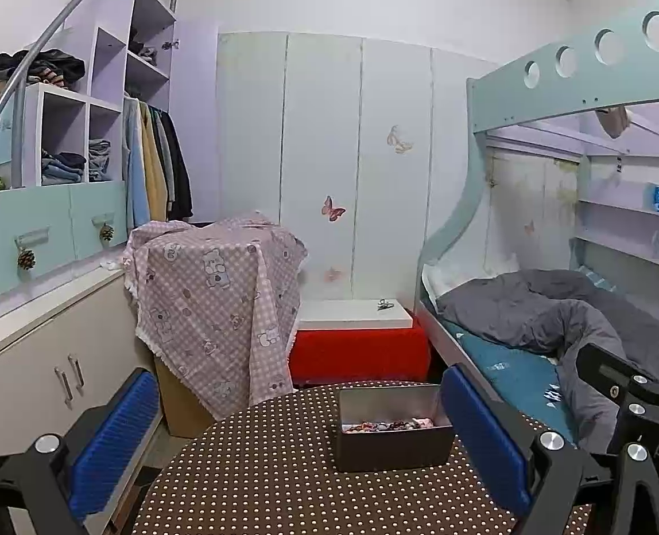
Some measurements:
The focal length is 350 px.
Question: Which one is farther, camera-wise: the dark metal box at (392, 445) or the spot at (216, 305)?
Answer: The spot at (216, 305), it's more distant.

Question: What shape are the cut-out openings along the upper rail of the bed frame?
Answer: Round

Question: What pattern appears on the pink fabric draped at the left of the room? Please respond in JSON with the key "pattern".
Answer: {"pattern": "checked, with cartoon animal figures"}

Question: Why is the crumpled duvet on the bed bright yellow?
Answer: The crumpled duvet on the bed is grey, not bright yellow.

